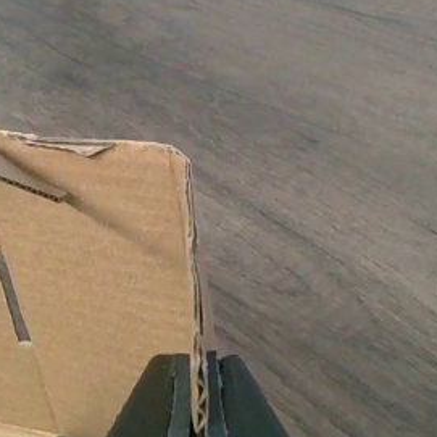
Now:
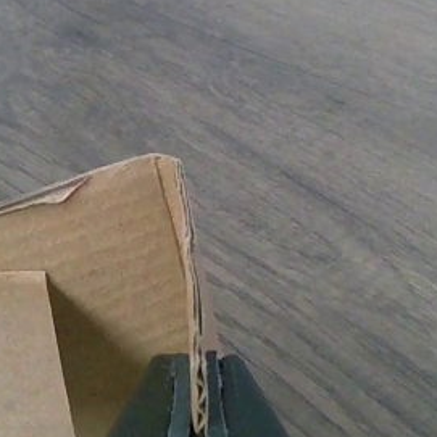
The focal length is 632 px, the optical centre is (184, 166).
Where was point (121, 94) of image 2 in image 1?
[106, 135]
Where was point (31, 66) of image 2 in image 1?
[21, 109]
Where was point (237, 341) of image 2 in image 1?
hidden
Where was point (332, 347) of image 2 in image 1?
[300, 378]
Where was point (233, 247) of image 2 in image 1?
[208, 283]
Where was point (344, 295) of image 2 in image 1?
[312, 328]
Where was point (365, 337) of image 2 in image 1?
[330, 368]
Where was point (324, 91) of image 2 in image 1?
[299, 130]
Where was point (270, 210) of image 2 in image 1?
[244, 247]
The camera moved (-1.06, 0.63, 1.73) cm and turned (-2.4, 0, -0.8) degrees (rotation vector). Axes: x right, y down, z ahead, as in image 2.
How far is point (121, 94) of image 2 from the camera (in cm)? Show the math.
In image 1: (106, 135)
Lens distortion: small
Without the rotation = (106, 135) rotated by (2.4, 0, 0.8) degrees = (106, 107)
Shift in x = 106 - 121 = -15 px
Pixels from centre = 106 - 184 = -78 px
Depth = (focal length * move right - pixels from centre * move ahead) / shift = (632 * (-1.06) - (-78) * 1.73) / (-15) = (-669.92 - (-134.94)) / (-15) = -534.98 / (-15) = 35.7 cm
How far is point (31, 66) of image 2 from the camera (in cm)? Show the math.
In image 1: (21, 109)
Lens distortion: small
Without the rotation = (21, 109) rotated by (2.4, 0, 0.8) degrees = (21, 80)
Shift in y = 80 - 66 = 14 px
Pixels from centre = 80 - 166 = -86 px
Depth = (focal length * move down - pixels from centre * move ahead) / shift = (632 * 0.63 - (-86) * 1.73) / 14 = (398.16 - (-148.78)) / 14 = 546.94 / 14 = 39.1 cm
